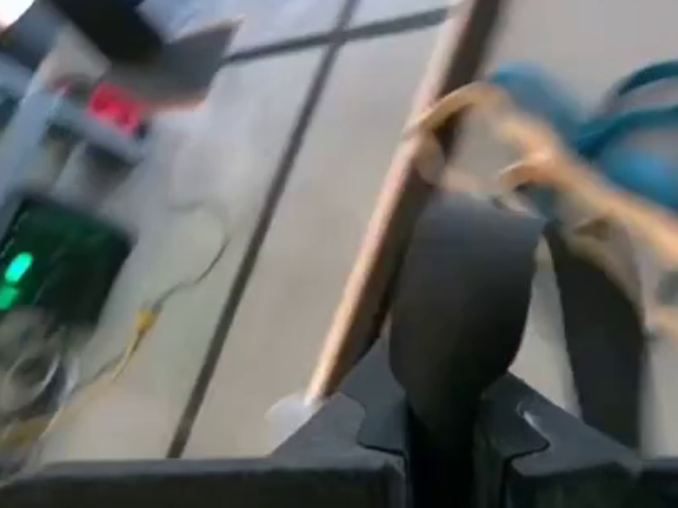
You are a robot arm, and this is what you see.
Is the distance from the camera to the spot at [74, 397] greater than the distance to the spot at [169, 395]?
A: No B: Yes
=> B
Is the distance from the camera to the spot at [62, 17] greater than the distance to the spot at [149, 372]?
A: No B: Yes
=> B
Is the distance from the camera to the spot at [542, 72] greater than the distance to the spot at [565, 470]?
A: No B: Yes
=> B
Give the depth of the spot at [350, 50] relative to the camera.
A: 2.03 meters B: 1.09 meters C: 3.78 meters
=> A
